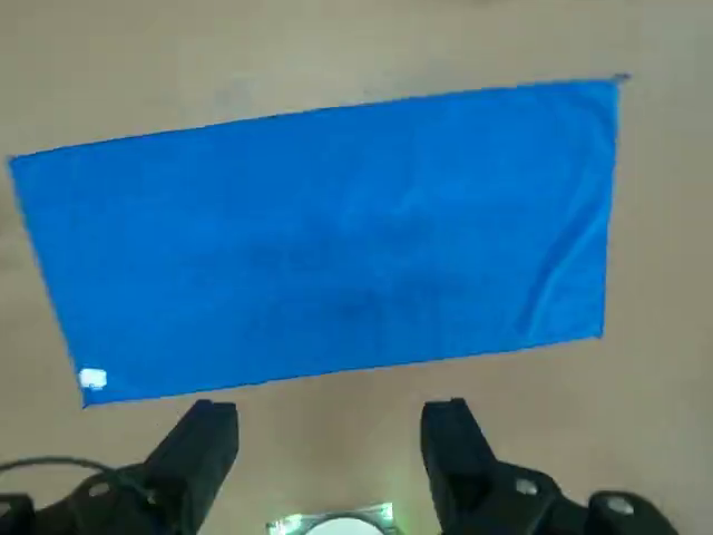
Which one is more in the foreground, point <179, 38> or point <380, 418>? point <179, 38>
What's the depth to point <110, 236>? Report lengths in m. 0.542 metres
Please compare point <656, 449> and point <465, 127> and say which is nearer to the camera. point <465, 127>
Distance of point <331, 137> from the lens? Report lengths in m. 0.520 metres
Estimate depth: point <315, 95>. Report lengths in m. 0.512 metres
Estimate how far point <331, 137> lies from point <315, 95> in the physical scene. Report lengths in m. 0.052 metres
